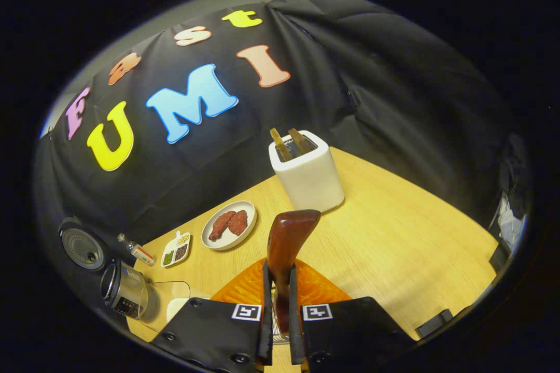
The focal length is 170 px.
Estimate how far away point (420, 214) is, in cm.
24.5
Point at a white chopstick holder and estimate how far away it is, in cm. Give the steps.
Position in the image: (308, 173)
Opposite edges: (278, 178), (332, 158)
Span in the image = sqrt((332 - 278)**2 + (178 - 158)**2) = 58 px
Physical span ~ 11.4 cm
Distance = focal length * physical span / span in the image = 170 * 11.4 / 58 = 33.4 cm
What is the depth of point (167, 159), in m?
0.627
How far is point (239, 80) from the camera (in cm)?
56.9
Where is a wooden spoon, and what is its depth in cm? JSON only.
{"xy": [287, 248], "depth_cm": 10.2}
